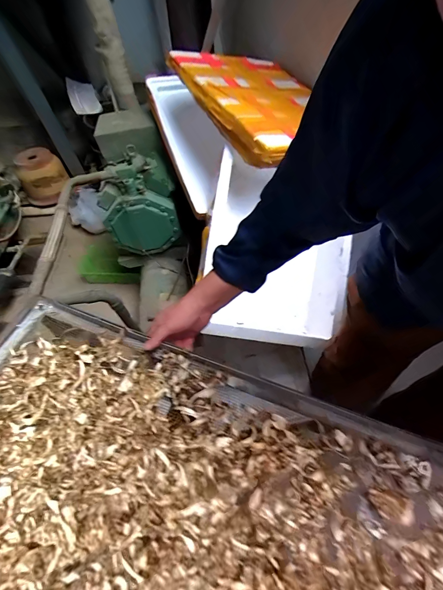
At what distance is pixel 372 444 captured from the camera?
0.45 metres

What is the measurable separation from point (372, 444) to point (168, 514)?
31.8cm

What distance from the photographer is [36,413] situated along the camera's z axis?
1.533ft

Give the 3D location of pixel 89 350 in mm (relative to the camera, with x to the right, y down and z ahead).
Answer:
(-240, 100, 525)

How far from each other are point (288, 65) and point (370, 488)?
1.26 metres

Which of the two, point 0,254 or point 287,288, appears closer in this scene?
point 287,288

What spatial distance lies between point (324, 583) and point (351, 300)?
45.5 cm

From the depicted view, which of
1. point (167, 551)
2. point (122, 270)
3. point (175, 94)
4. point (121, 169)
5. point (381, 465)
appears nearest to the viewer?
point (167, 551)

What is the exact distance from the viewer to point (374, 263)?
0.59 metres

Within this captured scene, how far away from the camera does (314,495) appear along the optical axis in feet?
1.34

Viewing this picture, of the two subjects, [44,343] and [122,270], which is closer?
[44,343]

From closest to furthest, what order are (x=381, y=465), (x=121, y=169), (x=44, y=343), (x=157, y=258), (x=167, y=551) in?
1. (x=167, y=551)
2. (x=381, y=465)
3. (x=44, y=343)
4. (x=121, y=169)
5. (x=157, y=258)

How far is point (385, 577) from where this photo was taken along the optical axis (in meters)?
0.36

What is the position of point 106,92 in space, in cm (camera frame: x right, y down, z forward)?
(-71.5, -125.8, 179.1)

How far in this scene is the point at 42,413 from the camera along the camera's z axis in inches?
18.48

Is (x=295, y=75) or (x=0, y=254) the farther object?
(x=0, y=254)

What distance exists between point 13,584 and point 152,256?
1.10 meters

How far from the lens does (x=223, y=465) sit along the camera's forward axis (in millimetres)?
428

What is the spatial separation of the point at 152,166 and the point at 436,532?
1143 mm

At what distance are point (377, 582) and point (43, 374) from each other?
0.56 m

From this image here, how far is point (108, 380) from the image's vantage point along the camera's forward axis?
493 millimetres

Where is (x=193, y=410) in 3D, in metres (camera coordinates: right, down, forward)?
(-0.046, 0.185, 0.462)

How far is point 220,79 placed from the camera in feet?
2.88
